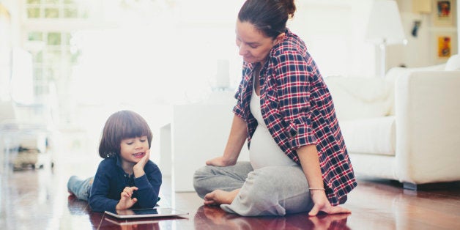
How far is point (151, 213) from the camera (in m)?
1.870
